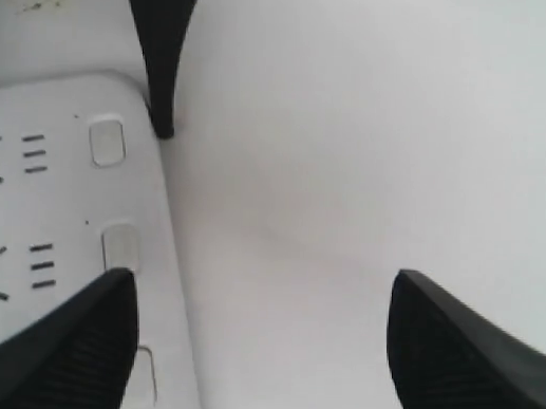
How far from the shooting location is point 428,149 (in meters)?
0.220

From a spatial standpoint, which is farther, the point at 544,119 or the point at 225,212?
the point at 544,119

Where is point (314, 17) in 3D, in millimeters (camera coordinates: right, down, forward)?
(19, -87, 240)

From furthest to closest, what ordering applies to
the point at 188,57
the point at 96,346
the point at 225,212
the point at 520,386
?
the point at 188,57 > the point at 225,212 > the point at 96,346 > the point at 520,386

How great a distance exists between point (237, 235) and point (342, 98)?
0.077 meters

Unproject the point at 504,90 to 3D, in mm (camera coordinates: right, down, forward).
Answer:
(102, -50, 233)

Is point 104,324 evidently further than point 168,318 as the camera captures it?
No

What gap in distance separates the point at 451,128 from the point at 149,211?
0.132 metres

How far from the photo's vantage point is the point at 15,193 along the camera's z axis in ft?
0.576

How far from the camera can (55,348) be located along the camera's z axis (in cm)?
8.0

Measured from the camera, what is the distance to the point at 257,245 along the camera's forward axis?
201mm

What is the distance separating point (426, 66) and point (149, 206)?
139 millimetres

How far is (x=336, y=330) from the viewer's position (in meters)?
0.193

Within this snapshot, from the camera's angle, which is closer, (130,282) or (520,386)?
(520,386)

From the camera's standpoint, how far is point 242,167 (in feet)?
0.695

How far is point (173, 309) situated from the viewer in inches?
6.79

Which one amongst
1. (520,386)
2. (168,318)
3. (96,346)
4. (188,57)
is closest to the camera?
(520,386)

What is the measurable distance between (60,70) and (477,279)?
192mm

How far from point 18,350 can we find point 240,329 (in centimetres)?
11.7

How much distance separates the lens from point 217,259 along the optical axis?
7.81 inches

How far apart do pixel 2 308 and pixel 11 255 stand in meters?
0.017

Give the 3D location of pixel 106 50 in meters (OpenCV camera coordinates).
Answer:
(-0.074, -0.069, 0.229)

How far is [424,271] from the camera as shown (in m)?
0.203
